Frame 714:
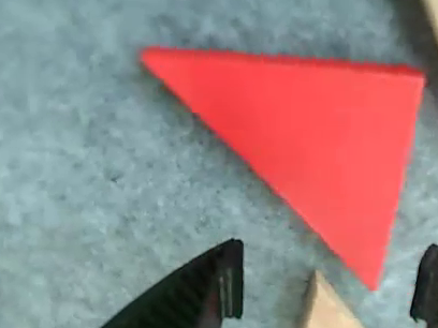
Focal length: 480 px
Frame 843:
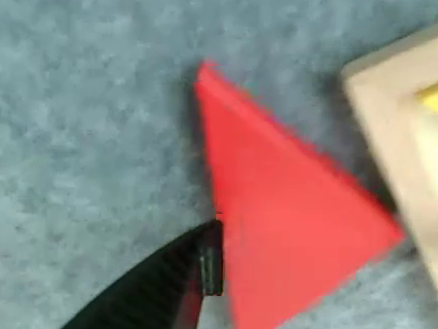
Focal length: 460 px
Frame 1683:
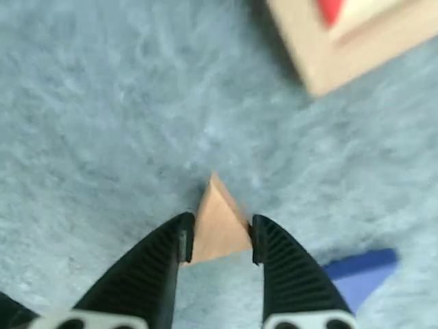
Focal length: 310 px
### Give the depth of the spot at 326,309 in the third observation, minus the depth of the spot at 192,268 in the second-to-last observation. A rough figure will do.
-0.03 metres.

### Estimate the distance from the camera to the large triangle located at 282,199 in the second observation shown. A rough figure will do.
Roughly 0.12 metres.

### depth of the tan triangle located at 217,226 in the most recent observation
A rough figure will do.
Roughly 0.11 metres.

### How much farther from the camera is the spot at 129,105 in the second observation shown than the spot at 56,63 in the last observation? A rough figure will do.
0.02 metres.

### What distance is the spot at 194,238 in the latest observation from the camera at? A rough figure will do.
Roughly 0.11 metres.

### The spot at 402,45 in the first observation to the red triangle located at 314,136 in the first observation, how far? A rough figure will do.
Roughly 0.03 metres.

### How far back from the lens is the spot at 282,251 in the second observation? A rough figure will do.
Roughly 0.13 metres.

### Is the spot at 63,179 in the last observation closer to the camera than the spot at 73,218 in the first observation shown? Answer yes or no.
Yes.

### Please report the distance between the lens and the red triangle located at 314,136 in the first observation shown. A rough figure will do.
Roughly 0.12 metres.

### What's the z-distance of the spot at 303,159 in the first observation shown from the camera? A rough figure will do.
Roughly 0.12 metres.

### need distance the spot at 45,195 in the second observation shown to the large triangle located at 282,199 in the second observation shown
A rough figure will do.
Roughly 0.07 metres.

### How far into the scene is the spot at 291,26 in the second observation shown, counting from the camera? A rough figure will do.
Roughly 0.10 metres.

